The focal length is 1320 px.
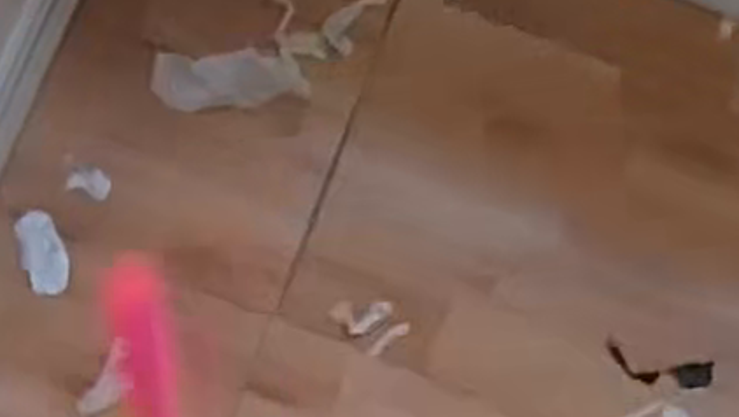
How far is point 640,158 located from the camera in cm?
134.7

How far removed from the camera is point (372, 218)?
52.06 inches

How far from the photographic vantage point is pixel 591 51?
1.381m

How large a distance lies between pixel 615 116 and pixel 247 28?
0.387 meters

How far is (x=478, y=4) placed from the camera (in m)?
1.429

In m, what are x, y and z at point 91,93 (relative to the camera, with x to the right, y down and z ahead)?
(-0.281, -0.116, 1.332)

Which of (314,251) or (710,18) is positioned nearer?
(314,251)

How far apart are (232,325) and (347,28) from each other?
0.345 meters

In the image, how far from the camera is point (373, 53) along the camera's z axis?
139.5 cm

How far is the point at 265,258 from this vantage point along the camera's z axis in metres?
1.294

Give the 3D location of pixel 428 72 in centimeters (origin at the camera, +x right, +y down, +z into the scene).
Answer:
(6.0, -14.0, 139.0)

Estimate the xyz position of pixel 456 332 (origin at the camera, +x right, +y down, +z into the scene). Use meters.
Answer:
(0.084, 0.120, 1.295)

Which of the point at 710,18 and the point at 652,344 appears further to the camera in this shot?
the point at 710,18

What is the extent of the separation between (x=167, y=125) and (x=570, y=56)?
1.371ft

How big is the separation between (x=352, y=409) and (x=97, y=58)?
44.0 centimetres

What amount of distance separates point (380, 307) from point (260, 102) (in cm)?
25.0

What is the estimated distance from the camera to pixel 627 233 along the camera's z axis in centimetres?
131.9

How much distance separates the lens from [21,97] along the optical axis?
50.31 inches

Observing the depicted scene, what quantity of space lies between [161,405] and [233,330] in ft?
0.686

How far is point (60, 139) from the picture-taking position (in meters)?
1.313
